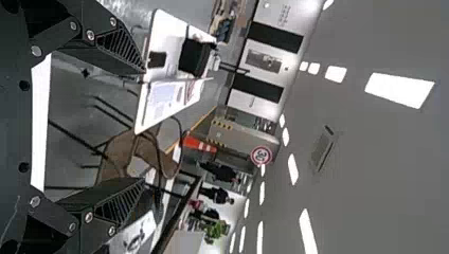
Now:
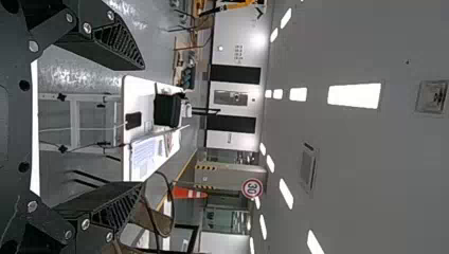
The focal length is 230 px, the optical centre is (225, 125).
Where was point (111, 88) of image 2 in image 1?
[144, 22]
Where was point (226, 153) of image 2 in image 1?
[244, 116]
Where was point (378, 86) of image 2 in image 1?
[430, 85]
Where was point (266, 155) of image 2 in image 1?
[283, 127]
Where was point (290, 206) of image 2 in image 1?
[293, 182]
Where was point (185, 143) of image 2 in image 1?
[207, 96]
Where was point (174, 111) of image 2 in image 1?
[201, 60]
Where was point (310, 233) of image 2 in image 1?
[305, 212]
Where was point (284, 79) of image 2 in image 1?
[323, 54]
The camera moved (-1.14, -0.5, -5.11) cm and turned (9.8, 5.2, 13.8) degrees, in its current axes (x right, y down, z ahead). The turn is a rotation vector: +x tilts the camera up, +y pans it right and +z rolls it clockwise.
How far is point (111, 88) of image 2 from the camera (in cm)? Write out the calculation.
Same point in image 1: (144, 22)
Lens distortion: small
With the camera's turn undone = (144, 22) rotated by (-9.8, -5.2, -13.8) degrees = (107, 87)
Shift in x = 107 - 111 = -4 px, too small to triangulate
Estimated depth: about 226.9 cm
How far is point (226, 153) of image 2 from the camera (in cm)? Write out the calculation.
Same point in image 1: (244, 116)
Lens distortion: small
With the camera's turn undone = (244, 116) rotated by (-9.8, -5.2, -13.8) degrees = (225, 153)
Shift in x = 225 - 226 = -1 px, too small to triangulate
Estimated depth: about 924.8 cm
